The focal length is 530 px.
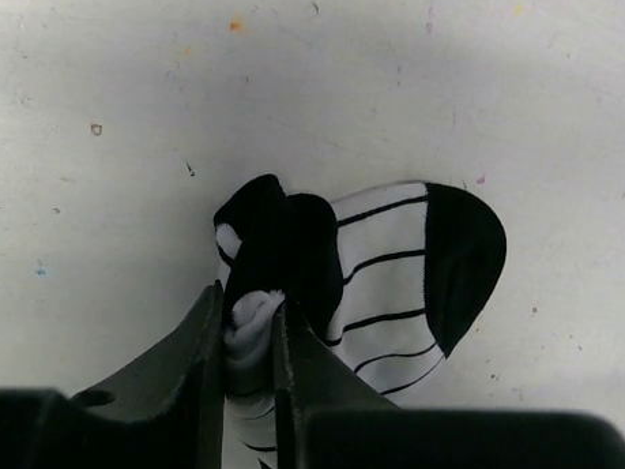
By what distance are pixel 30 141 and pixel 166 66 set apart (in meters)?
0.038

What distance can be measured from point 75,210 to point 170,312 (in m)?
0.040

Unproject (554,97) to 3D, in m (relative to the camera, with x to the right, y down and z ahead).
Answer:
(0.081, -0.046, 0.184)

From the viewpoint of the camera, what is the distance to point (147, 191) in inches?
5.45

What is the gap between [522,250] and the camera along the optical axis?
0.203 m

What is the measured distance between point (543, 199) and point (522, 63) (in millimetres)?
51

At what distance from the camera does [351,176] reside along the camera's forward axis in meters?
0.163

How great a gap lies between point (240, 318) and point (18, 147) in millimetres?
67

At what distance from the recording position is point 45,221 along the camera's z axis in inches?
5.13

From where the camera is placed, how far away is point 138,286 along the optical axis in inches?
5.75

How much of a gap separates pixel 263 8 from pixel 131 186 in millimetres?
57

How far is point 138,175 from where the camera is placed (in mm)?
136

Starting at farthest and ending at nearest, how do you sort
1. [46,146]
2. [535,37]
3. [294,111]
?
[535,37], [294,111], [46,146]

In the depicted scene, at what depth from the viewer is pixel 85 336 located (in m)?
0.145

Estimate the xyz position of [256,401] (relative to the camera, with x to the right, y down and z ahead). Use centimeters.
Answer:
(-1.4, 4.2, 13.4)

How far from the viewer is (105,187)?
134mm

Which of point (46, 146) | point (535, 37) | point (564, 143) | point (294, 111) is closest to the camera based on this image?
point (46, 146)

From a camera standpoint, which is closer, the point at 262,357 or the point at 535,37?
the point at 262,357

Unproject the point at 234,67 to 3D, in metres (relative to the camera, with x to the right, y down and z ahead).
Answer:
(-0.020, -0.043, 0.137)

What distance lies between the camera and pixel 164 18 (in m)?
0.126

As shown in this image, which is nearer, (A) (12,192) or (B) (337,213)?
(A) (12,192)

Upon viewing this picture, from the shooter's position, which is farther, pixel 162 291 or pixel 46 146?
pixel 162 291

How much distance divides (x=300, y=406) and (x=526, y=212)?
0.151 m
